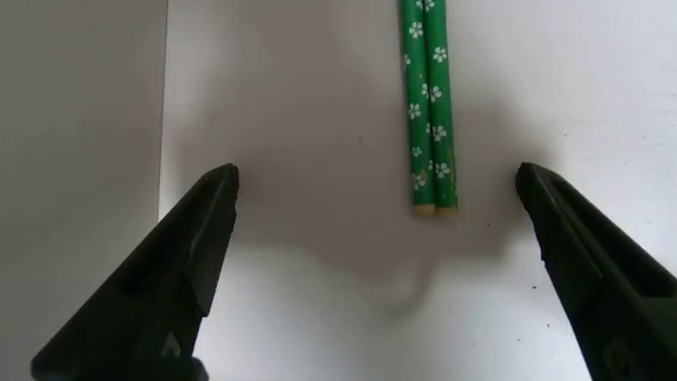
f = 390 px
Query: What distance separates the point at (310,148) from the camera? Give it in cm. Roughly is fine.
Result: About 14 centimeters from the camera.
Query: I'd like the distance from the camera to the point at (625,197). Give it in cm. Roughly is fine.
Result: 13 centimeters or so.
Query: Camera-to-point at (491,262) range? Give it in cm. Roughly is fine.
Result: Somewhere near 14 centimeters.
Query: I'd like the distance from the camera to the point at (383,126). Give it in cm. Roughly is fine.
Result: The point at (383,126) sits about 14 centimeters away.
Query: What depth does the camera see the point at (382,321) at? Give it in cm. Roughly is fine.
Result: 14 centimeters, roughly.
Query: I want to know how far the point at (336,201) is from the camera. Give it in cm. Roughly is fine.
Result: Looks like 14 centimeters.
Query: Next, the distance between the point at (310,148) and the point at (382,321). Give it in cm. Roughly is fine.
Result: That's roughly 7 centimeters.
